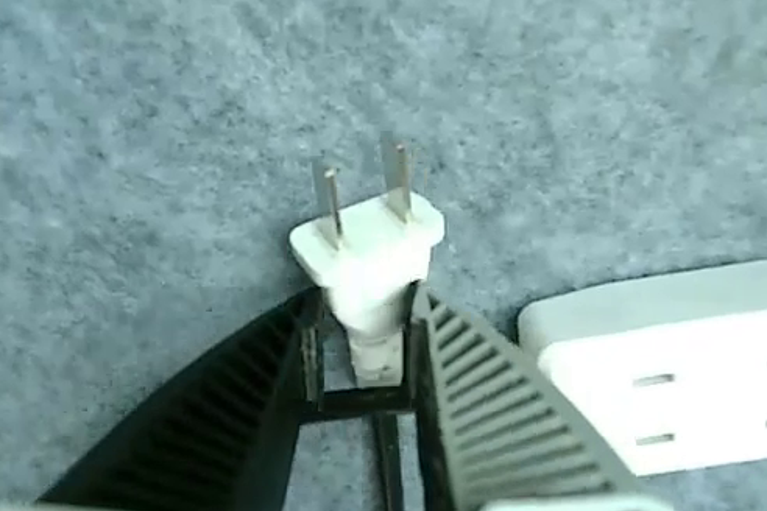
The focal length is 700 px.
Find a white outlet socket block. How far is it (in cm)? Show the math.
Pixel: (689, 365)
Edge pixels: (670, 274), (698, 468)
Apparent span = √((698 − 670)² + (468 − 274)²) = 196 px
Real span ≈ 3.6 cm
Depth = focal length × real span / apparent span = 700 × 3.6 / 196 = 12.9 cm
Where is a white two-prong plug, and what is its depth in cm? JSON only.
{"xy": [365, 250], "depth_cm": 11.7}
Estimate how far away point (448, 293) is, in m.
0.13
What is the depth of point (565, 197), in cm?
12.3
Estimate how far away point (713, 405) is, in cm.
12.3
